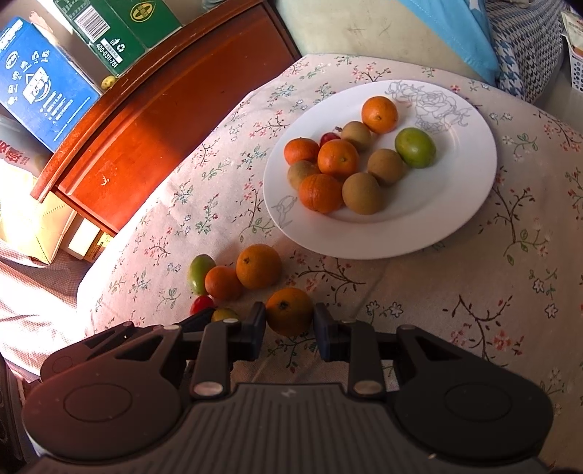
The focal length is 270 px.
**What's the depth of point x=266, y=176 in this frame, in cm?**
Approximately 24.7 cm.

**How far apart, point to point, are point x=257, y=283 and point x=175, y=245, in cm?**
14.6 cm or so.

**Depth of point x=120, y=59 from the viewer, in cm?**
It's about 24.3 cm away.

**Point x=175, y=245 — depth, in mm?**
288 mm from the camera.

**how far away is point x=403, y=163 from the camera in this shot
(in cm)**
18.9 cm or so.

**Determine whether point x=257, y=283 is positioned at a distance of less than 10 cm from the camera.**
no

